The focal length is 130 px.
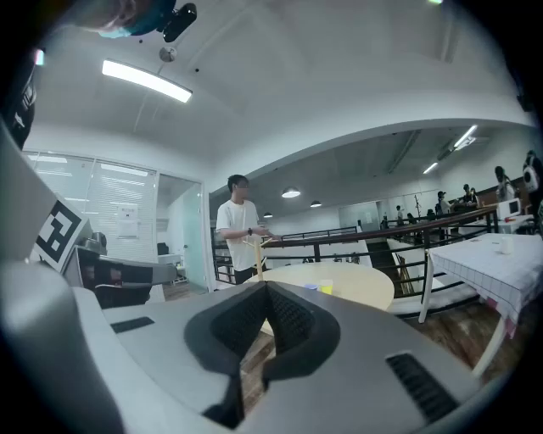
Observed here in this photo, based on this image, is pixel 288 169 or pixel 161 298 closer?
pixel 161 298

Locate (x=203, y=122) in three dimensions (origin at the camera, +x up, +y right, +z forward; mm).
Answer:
(1988, -1364, 2123)

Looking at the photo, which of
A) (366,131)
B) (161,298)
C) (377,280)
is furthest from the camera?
(161,298)

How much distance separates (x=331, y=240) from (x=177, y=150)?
308.3 centimetres

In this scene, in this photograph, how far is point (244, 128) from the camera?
2.20 metres

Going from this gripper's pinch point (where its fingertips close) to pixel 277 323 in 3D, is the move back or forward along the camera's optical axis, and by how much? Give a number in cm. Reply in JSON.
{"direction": "back", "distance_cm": 2.2}

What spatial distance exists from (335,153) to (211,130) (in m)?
3.37

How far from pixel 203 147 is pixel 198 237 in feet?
6.74

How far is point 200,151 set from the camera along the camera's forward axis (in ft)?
8.22

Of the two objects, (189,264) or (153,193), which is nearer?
(153,193)

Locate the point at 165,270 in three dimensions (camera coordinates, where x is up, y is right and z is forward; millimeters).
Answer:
(-75, -149, 147)

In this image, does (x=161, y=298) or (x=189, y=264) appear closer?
(x=161, y=298)

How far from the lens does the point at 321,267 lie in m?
1.07

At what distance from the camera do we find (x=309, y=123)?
4.882 ft

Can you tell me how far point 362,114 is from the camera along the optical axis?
1090 mm

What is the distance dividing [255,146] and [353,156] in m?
3.24

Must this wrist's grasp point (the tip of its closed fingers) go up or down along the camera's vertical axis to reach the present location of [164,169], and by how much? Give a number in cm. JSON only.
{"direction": "up", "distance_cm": 92.8}

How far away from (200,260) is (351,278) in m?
2.63

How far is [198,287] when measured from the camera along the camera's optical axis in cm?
249.1

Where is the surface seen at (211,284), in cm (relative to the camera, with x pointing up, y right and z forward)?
(-132.1, -115.1, 228.8)

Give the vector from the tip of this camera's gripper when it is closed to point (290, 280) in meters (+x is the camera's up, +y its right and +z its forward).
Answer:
(-0.397, 0.162, 0.771)

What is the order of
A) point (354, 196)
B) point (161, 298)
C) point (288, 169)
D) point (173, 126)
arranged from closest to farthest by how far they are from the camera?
1. point (161, 298)
2. point (173, 126)
3. point (288, 169)
4. point (354, 196)

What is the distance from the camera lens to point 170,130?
193.5 cm

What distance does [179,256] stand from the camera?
3140 millimetres

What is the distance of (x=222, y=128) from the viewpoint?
8.064 ft

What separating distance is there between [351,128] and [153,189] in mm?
3006

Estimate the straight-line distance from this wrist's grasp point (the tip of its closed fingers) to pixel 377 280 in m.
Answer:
0.87
